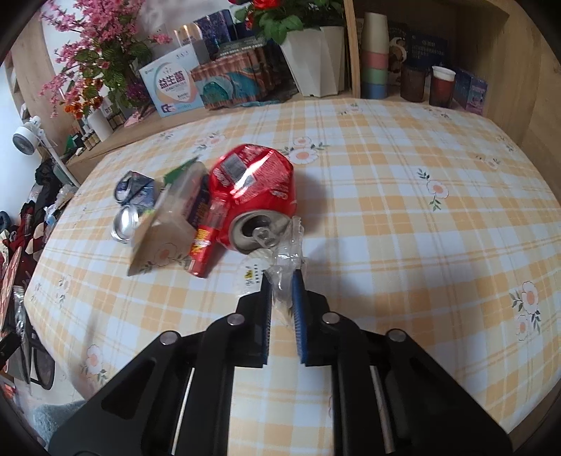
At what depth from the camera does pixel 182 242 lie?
0.218 m

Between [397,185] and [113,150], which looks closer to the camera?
[397,185]

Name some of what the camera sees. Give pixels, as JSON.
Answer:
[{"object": "clear plastic wrapper", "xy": [289, 246]}]

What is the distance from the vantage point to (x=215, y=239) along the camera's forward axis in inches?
7.49

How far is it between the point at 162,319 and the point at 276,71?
67.1 centimetres

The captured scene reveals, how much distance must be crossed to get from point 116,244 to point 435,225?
1.289 feet

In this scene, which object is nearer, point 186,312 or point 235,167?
point 186,312

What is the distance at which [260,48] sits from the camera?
43.3 cm

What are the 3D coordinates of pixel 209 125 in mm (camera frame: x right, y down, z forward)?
(-154, -212, 410)

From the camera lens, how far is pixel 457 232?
16.5 centimetres

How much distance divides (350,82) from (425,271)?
535 mm

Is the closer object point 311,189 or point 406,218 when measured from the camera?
point 406,218

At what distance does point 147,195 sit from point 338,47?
50.3 cm

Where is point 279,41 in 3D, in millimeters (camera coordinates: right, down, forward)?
(-4, -357, 309)

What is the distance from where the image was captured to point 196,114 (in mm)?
585

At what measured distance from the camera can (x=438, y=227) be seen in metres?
0.173

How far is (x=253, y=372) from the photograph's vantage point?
13.0 cm

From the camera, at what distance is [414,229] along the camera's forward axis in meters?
0.179
